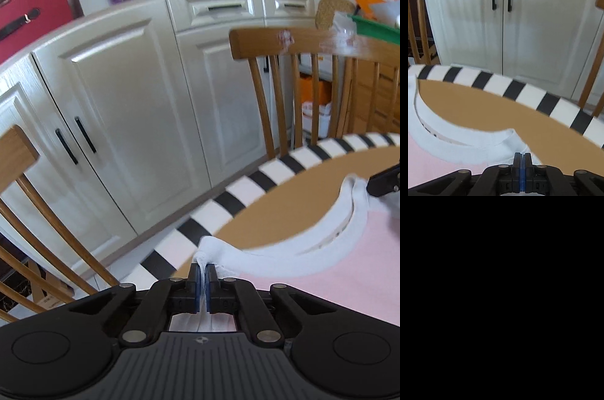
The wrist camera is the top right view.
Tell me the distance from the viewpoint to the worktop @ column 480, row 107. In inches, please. 8.4 in.
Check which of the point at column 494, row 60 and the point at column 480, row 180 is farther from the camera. The point at column 494, row 60.
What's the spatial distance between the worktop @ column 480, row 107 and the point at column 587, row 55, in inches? 31.7 in.
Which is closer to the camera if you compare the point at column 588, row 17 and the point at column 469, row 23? The point at column 588, row 17.
